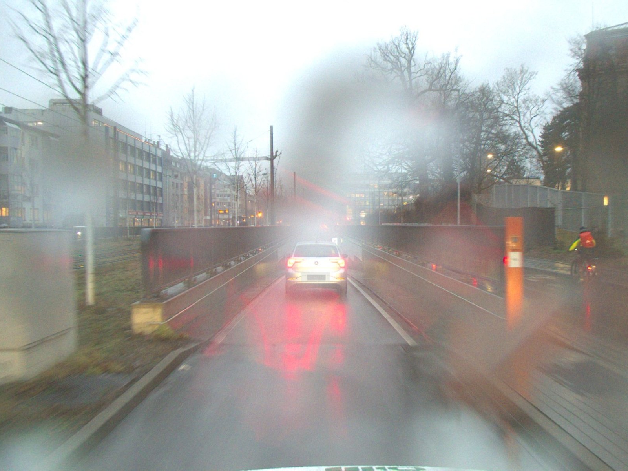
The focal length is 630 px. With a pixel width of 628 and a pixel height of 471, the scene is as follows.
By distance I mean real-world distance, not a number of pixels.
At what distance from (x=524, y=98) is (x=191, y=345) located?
55479mm

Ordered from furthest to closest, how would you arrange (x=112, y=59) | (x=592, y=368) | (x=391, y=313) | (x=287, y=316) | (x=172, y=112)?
1. (x=172, y=112)
2. (x=287, y=316)
3. (x=391, y=313)
4. (x=112, y=59)
5. (x=592, y=368)

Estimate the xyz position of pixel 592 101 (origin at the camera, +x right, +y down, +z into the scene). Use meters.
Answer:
(22.35, -10.28, 49.86)

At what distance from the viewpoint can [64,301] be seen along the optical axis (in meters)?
6.92

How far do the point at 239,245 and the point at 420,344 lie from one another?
11.3 m

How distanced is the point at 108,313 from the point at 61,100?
132 inches

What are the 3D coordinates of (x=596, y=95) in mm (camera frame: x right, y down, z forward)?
(22505, -10594, 49441)

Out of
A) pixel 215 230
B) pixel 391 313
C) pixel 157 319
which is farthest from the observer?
pixel 215 230

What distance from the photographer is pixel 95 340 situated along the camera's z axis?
25.7 feet

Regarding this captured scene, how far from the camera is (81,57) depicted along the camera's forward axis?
35.3 feet

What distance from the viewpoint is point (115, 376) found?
6.55 m

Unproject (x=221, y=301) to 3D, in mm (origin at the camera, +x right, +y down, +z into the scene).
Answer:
(-2006, 1363, 13900)

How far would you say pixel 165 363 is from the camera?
703 centimetres

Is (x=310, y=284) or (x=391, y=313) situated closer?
(x=391, y=313)

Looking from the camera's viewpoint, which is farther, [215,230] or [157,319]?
[215,230]

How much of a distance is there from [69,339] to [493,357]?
4511 millimetres

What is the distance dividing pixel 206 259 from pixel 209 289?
1167mm

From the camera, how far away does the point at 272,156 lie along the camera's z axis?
56.9 metres

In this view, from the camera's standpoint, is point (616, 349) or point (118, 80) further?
point (118, 80)

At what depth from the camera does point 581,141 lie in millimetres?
49677

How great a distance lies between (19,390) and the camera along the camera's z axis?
5780mm

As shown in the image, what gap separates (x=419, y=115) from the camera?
6558 cm

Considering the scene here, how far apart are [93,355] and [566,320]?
6265 mm
